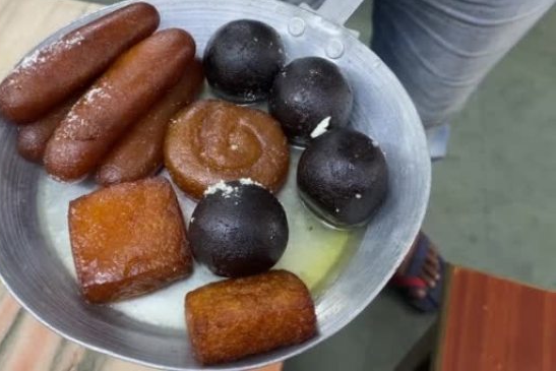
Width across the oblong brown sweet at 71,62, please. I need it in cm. 2.7
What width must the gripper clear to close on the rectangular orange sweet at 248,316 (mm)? 35
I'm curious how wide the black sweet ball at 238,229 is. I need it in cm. 4.7
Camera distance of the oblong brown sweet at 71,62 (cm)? 53.9
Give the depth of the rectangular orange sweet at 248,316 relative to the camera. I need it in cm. 48.1
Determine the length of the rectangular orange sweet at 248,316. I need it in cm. 5.8
